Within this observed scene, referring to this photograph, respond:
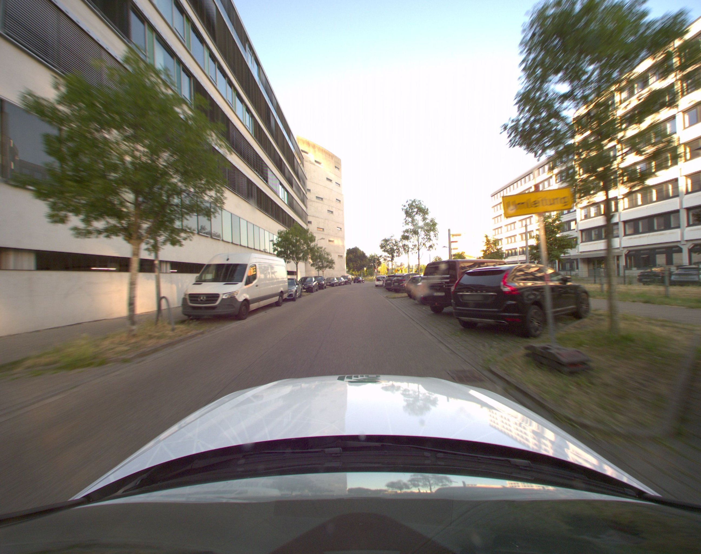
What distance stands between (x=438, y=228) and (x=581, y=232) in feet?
106

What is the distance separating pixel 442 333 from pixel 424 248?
13802 millimetres

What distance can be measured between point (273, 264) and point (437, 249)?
40.0 feet

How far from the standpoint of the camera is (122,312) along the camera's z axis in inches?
406

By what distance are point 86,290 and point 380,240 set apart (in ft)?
96.4

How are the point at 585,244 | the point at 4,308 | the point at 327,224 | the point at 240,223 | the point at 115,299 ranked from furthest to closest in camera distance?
the point at 327,224 → the point at 585,244 → the point at 240,223 → the point at 115,299 → the point at 4,308

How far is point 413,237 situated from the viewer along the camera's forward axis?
1885 cm

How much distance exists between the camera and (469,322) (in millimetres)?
7368

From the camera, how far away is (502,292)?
5751 millimetres

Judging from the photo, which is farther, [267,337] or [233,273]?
[233,273]

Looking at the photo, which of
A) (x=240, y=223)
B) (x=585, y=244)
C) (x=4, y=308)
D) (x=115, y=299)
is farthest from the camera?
(x=585, y=244)

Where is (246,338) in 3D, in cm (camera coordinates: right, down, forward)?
(-268, 153, 646)

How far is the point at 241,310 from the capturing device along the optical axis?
931 centimetres

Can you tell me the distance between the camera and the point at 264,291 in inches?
450

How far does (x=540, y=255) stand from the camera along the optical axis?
3080 centimetres

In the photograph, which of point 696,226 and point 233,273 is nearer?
point 233,273

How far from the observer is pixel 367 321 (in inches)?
351

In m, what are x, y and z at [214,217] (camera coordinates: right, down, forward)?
(-4.17, -1.71, 7.78)

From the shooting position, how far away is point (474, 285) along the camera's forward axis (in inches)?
238

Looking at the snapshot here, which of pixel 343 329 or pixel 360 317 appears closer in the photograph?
pixel 343 329

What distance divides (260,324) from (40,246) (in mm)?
6647

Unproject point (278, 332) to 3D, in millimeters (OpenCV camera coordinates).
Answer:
(-2112, 1542, 7188)

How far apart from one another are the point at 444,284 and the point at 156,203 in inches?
325
